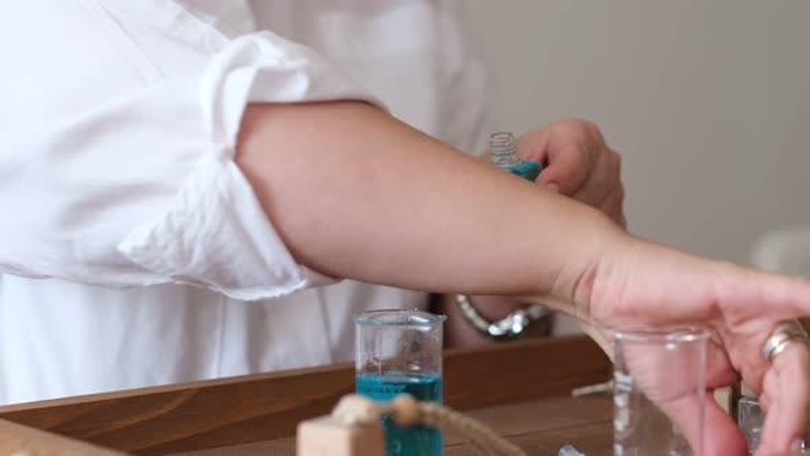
The estimated depth of the silver bracelet @ [501, 324] from the camera is 119cm.
